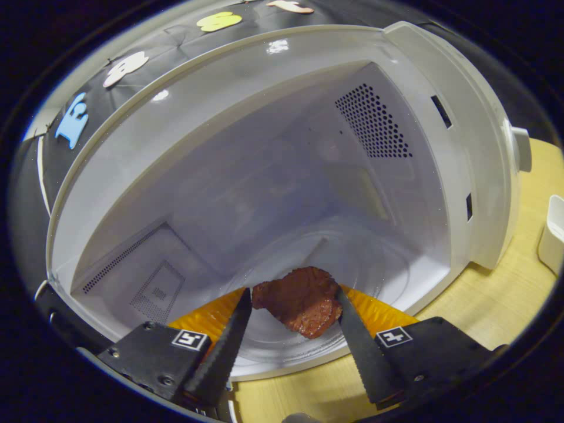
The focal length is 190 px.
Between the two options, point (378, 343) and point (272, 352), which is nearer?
point (378, 343)

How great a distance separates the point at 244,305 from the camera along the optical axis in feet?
0.37

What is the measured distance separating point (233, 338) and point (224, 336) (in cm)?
1.2

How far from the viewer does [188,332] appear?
0.195 ft

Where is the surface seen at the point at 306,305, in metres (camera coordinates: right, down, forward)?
(0.016, 0.069, 0.108)

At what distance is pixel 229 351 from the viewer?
0.208ft

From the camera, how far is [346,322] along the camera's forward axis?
92 millimetres

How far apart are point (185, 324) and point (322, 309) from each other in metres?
0.08

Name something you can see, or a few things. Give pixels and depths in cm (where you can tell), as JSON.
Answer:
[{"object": "glass plate", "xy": [376, 276]}, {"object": "microwave oven", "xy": [270, 47]}, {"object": "meat", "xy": [298, 299], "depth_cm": 11.3}]

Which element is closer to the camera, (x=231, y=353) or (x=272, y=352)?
(x=231, y=353)

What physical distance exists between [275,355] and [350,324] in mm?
98

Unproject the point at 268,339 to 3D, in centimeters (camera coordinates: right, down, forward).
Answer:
(-1.4, 14.3, 14.4)

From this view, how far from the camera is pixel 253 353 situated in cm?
13.1

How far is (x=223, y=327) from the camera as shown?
7.5 cm

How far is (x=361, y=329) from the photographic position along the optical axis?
0.232 feet

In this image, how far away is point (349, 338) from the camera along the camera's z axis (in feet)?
0.27

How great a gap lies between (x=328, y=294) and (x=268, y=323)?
96 mm
